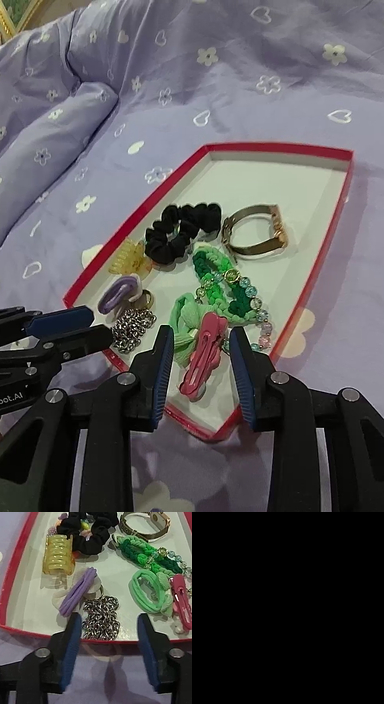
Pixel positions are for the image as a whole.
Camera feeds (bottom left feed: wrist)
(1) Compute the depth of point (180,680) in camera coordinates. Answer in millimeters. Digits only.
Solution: 64
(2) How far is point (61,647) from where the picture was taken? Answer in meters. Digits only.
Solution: 0.093
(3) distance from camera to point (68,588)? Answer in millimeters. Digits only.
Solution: 177
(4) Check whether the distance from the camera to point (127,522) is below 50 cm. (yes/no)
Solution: Yes
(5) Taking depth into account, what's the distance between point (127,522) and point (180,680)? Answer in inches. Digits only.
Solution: 8.3
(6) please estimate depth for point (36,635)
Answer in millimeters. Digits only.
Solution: 136
